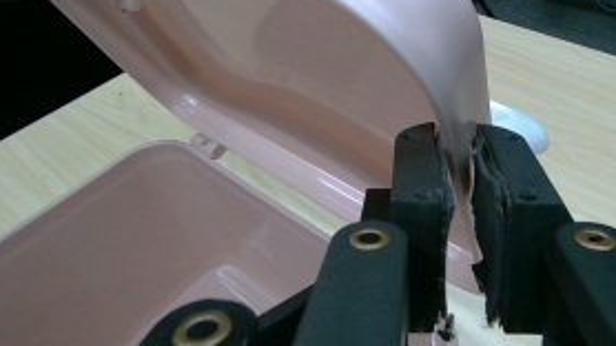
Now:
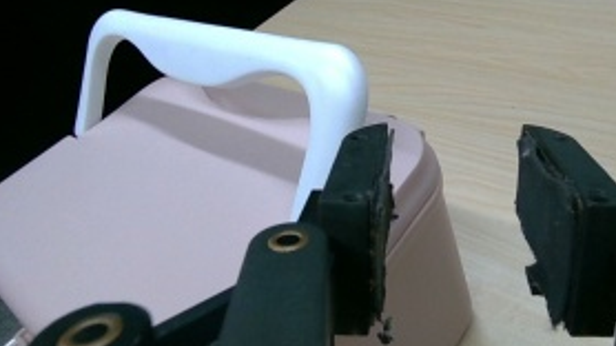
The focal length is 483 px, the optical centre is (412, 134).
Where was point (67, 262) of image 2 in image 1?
out of view
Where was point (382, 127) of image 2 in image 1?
on the gripper
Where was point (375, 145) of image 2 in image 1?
on the gripper
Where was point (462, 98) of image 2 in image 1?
hidden
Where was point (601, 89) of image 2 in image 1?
[591, 178]
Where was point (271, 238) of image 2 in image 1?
on the gripper
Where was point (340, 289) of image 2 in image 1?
on the gripper
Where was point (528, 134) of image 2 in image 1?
on the gripper
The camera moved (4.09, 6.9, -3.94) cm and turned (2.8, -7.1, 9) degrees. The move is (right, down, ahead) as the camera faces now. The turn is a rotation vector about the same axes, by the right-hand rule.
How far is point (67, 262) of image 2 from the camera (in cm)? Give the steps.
Same point in image 1: out of view, so can't triangulate
Estimated depth ≈ 20.5 cm
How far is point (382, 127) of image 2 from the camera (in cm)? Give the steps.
Same point in image 1: it moves with the camera, so can't triangulate
Estimated depth ≈ 10.5 cm
